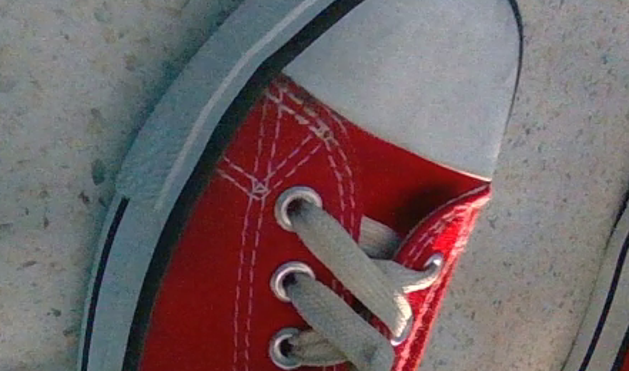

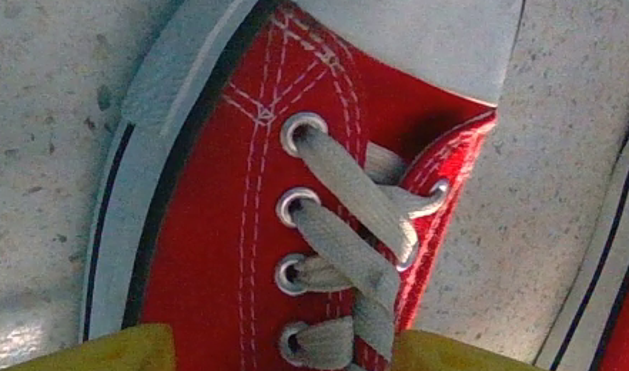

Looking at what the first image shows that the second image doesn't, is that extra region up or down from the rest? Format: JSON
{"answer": "up"}
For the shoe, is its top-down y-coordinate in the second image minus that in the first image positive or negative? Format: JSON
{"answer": "negative"}
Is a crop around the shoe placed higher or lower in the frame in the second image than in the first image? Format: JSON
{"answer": "higher"}
